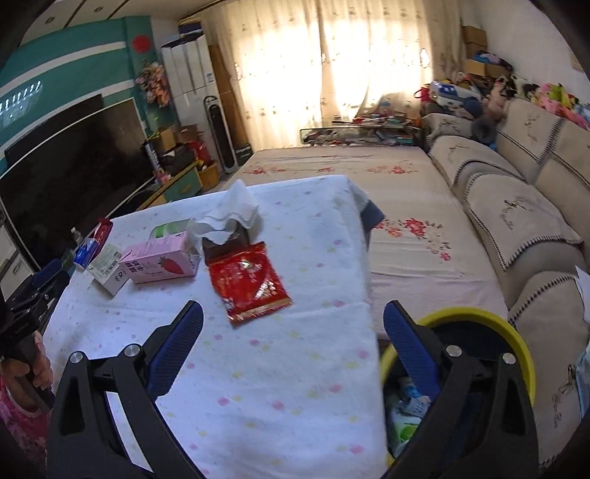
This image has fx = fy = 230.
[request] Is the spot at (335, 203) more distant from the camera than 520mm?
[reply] nope
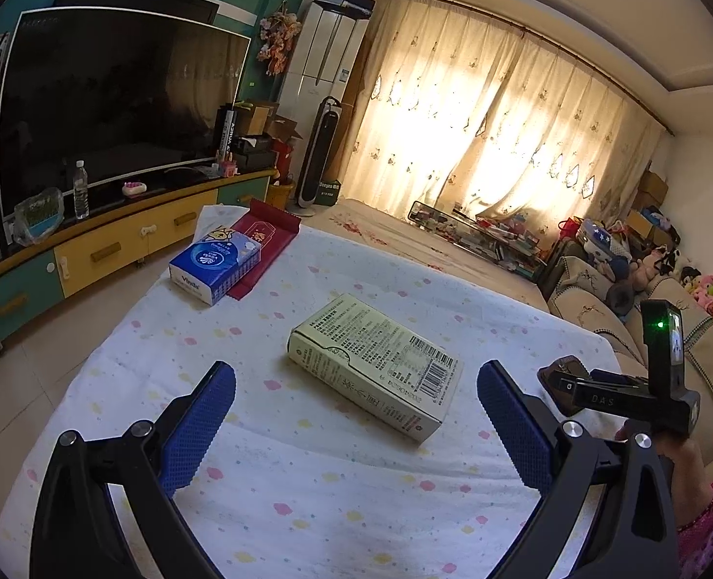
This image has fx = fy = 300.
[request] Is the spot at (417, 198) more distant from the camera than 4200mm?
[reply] nope
